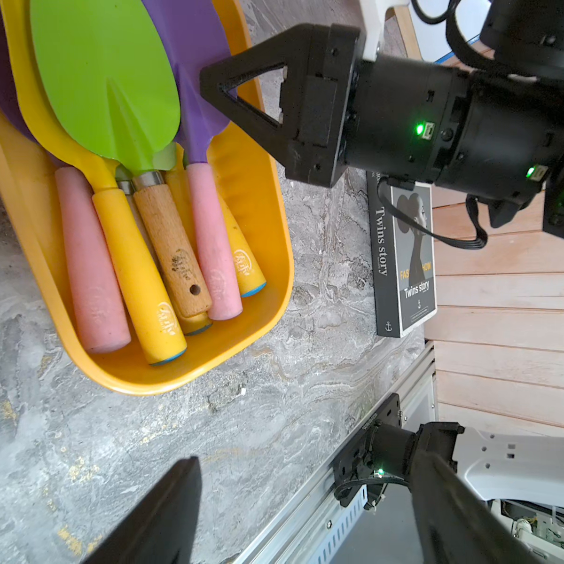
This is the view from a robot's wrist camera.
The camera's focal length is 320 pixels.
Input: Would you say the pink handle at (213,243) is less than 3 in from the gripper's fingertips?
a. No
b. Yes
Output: a.
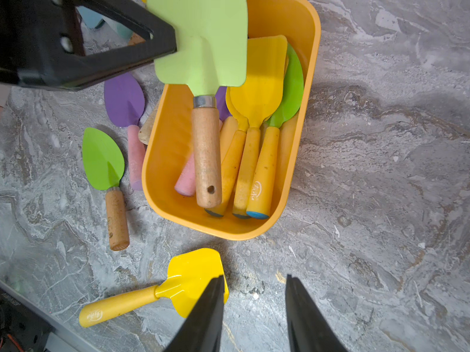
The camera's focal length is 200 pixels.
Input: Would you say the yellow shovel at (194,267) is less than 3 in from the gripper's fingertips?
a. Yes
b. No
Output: b.
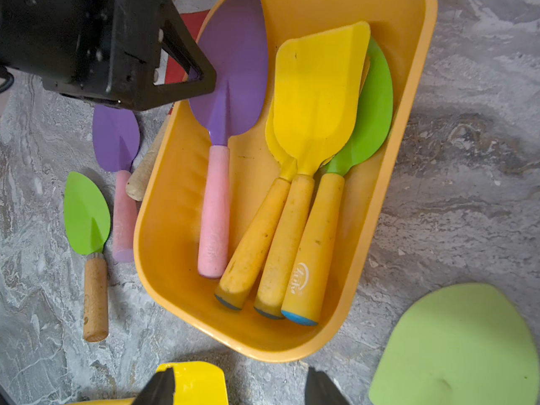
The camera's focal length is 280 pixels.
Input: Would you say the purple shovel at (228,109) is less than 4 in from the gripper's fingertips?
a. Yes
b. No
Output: b.
